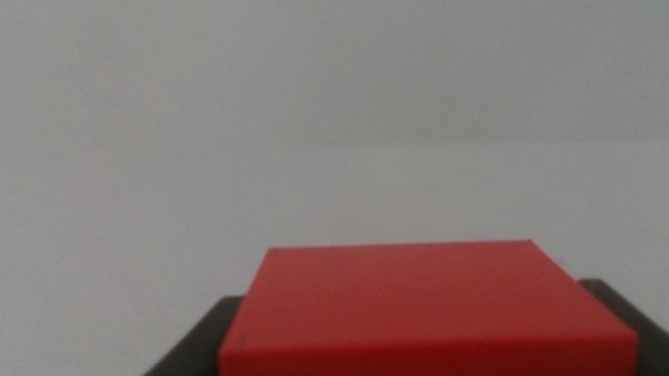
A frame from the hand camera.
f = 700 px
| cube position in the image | column 426, row 341 |
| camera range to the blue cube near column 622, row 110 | Not found. |
